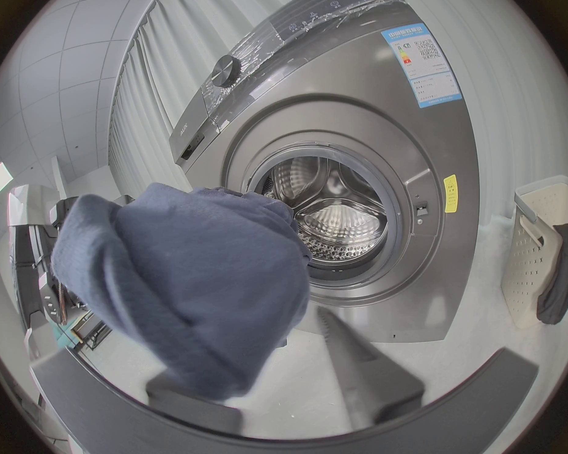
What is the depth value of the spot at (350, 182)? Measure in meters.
0.487
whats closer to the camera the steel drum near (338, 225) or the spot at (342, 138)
spot at (342, 138)
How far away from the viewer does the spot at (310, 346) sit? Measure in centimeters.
51.0
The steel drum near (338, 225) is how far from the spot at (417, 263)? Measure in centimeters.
36.0
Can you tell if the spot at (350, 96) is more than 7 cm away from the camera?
yes
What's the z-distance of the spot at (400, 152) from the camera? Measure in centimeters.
17.0
